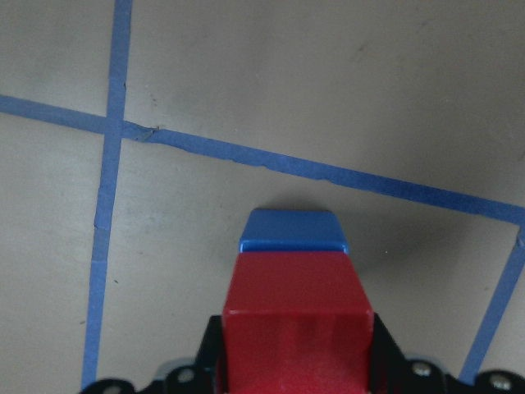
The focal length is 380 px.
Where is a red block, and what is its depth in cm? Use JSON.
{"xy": [298, 315], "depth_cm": 13.4}
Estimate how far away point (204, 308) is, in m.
0.238
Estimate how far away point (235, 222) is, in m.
0.222
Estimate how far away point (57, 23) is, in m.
0.202
